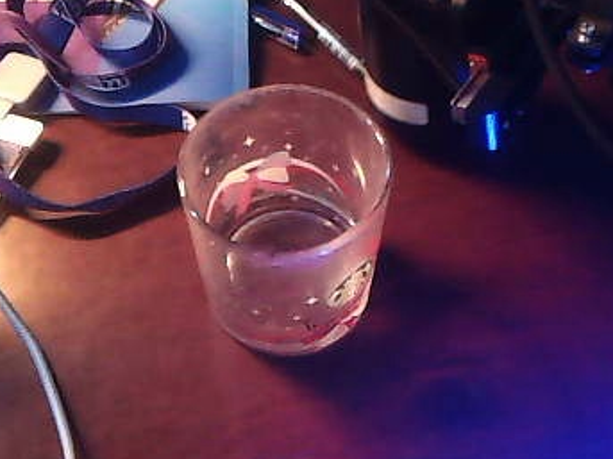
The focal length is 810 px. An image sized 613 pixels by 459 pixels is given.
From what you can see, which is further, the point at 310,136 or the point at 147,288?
the point at 147,288

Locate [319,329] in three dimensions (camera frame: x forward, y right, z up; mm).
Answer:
(334, 5, -40)

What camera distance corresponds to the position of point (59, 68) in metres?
0.414

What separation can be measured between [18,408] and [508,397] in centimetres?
19.9

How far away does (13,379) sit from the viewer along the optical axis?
34.8 cm

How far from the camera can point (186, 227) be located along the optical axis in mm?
387

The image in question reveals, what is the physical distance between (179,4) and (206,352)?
204mm

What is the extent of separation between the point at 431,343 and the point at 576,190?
0.378 feet

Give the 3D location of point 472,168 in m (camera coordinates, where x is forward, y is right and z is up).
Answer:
(0.407, 0.084, 0.031)

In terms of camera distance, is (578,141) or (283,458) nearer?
(283,458)

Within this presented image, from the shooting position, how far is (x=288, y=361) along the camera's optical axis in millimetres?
353

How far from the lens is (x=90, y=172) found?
1.322 ft

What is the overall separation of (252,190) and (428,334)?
0.327 ft

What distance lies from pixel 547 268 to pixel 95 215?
214 millimetres

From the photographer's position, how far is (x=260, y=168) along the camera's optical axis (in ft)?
1.151

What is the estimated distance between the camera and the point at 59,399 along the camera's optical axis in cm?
33.9

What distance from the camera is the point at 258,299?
1.010ft

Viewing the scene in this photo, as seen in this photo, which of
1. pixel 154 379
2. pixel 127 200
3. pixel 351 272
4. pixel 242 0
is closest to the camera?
pixel 351 272

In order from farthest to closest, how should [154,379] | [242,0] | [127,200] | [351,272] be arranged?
1. [242,0]
2. [127,200]
3. [154,379]
4. [351,272]

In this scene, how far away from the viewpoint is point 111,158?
1.336ft

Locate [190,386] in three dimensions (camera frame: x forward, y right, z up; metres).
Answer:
(0.347, -0.048, -0.064)

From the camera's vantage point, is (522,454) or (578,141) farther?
(578,141)

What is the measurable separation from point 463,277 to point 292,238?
8.1cm
